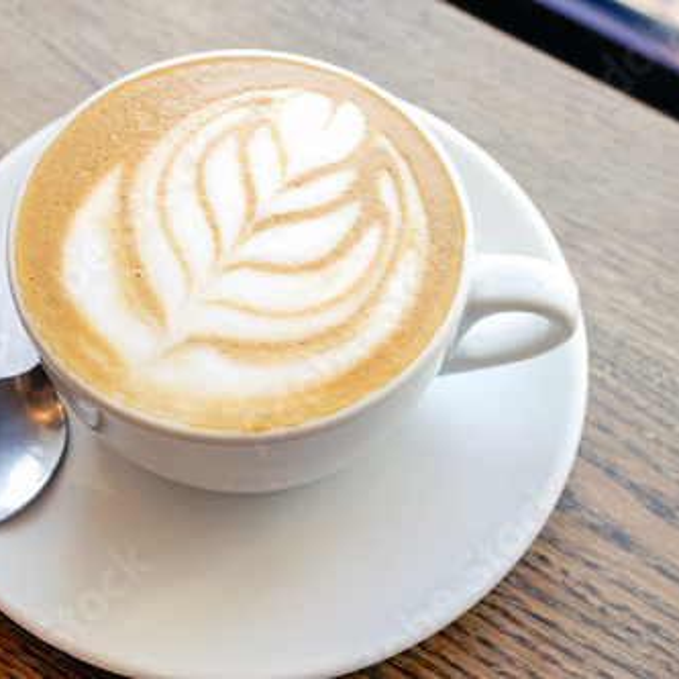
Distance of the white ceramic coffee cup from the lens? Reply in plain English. Estimated at 29.6 cm.
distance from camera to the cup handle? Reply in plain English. The depth is 31.3 cm.
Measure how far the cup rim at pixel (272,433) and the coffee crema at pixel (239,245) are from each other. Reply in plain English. Estimated: 4.5 cm.
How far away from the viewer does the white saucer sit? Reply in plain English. The depth is 32.3 cm.
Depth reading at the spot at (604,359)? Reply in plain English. Looks like 37.1 cm.
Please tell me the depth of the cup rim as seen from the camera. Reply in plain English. Its depth is about 28.9 cm.
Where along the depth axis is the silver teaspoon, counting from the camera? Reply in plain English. Looks like 32.7 cm.
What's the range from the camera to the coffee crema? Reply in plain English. Roughly 31.1 cm.
